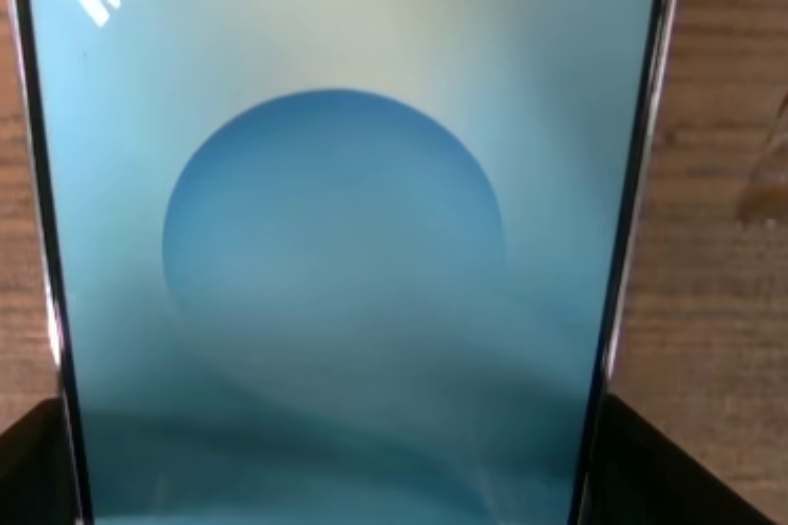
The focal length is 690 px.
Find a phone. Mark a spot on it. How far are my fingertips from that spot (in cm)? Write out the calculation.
Where the fingertips would meet: pixel (323, 437), depth ~ 9.5 cm
Phone: pixel (340, 15), depth ~ 7.1 cm
Forward = object depth - fingertip depth = 7.1 - 9.5 = -2.4 cm
Right of the fingertips ~ 0.2 cm
Down from the fingertips ~ -5.2 cm
Straight-line distance = sqrt(forward**2 + right**2 + down**2) = sqrt((-2.4)**2 + 0.2**2 + (-5.2)**2) = 5.7 cm
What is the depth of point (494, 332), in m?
0.082
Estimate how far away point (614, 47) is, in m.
0.072
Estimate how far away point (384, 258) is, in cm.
7.9
